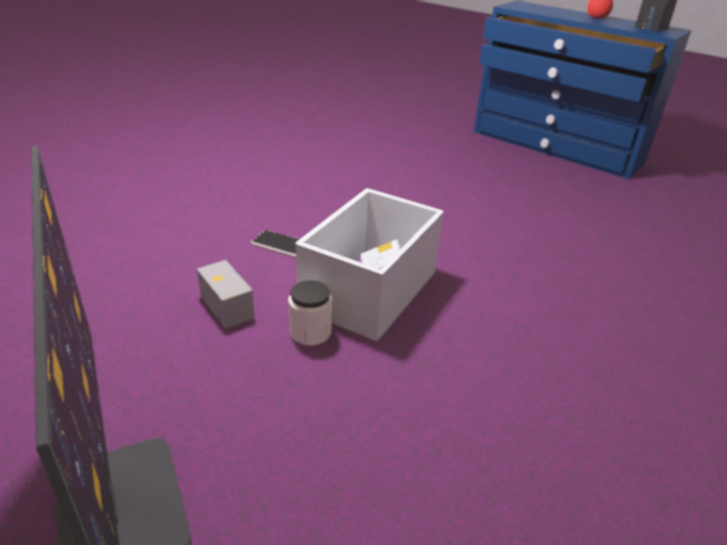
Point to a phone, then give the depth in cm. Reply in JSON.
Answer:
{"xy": [276, 242], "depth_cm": 148.5}

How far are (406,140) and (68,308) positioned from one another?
5.199 feet

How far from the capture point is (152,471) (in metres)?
0.909

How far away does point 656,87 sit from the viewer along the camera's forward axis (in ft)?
5.780

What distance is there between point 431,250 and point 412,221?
85 millimetres

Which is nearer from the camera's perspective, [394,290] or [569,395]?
[569,395]

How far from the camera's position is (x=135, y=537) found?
819mm

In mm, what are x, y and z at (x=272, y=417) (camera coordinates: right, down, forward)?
(-161, 256, 1023)

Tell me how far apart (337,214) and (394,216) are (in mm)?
164

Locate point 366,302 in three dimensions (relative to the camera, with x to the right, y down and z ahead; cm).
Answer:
(0.6, 6.0, 116.4)

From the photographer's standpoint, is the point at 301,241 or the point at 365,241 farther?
the point at 365,241

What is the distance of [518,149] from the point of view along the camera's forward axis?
2102 millimetres

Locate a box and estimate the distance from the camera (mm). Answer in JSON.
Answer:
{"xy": [226, 293], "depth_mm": 1188}

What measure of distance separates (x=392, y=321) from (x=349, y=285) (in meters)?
0.150

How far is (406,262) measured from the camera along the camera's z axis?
1.209 meters

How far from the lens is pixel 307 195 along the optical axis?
1.723m

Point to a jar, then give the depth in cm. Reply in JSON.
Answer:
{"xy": [310, 312], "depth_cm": 112.7}

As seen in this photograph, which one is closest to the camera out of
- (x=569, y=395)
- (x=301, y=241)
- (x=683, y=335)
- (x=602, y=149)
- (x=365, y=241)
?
(x=569, y=395)

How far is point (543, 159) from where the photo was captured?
2.035m

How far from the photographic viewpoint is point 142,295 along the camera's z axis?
129.0cm
